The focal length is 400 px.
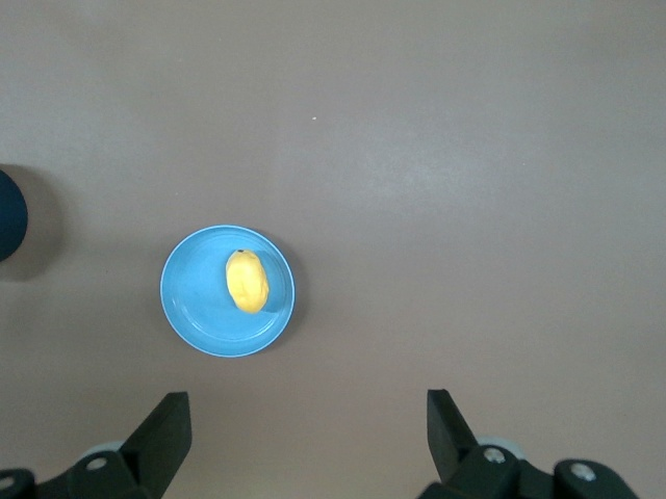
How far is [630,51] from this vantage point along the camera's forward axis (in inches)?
22.31

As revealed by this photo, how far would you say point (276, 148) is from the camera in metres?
0.587

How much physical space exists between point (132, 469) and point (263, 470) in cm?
61.6

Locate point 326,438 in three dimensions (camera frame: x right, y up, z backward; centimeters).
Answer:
(-1.5, -29.9, -64.0)

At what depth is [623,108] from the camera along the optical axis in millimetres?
576

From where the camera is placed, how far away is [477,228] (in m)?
0.598

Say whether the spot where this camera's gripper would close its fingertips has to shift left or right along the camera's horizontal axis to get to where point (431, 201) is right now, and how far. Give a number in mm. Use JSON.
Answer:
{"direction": "right", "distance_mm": 152}

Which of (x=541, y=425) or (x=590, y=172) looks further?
(x=541, y=425)

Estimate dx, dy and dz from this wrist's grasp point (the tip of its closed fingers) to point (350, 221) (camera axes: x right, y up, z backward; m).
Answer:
(0.033, 0.103, -0.435)

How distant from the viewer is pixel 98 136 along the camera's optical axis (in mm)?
587

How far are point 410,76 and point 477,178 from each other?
0.577ft

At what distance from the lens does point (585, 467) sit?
95 millimetres

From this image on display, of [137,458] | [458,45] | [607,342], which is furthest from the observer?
[607,342]

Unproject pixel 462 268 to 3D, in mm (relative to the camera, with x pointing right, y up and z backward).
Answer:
(191, -26, -606)

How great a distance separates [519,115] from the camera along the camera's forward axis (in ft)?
1.899

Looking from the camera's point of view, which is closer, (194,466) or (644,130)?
(644,130)

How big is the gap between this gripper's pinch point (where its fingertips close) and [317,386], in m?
0.490

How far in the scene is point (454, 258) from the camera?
0.604 m

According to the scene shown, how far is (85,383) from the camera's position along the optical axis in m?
0.633

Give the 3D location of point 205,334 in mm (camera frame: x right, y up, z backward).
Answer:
(-197, -126, -611)

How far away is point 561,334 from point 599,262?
12.3 cm

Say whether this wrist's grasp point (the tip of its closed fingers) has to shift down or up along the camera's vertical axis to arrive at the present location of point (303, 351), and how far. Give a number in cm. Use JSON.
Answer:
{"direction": "down", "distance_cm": 9.6}

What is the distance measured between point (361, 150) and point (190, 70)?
0.271m

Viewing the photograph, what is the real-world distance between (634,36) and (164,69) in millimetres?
668

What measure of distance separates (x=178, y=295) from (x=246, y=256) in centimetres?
13.6

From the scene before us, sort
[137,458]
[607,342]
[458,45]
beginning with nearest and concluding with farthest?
[137,458]
[458,45]
[607,342]
